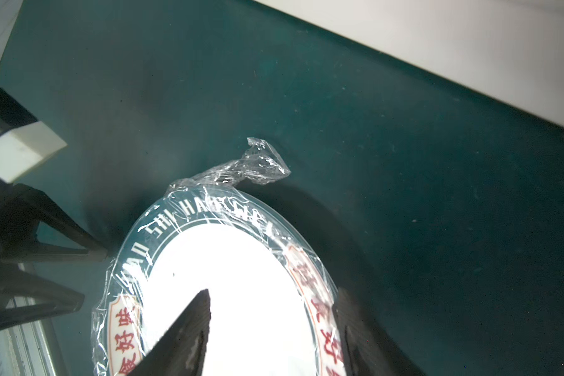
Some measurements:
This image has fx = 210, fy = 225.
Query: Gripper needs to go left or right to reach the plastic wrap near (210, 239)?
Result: Confirmed: left.
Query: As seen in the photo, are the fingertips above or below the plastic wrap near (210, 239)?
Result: The fingertips appear below the plastic wrap near (210, 239) in the photo.
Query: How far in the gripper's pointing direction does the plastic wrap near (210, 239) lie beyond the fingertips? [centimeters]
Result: Close to 6.2 centimeters.
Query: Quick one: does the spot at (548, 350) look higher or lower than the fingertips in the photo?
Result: The spot at (548, 350) is lower in the photo.
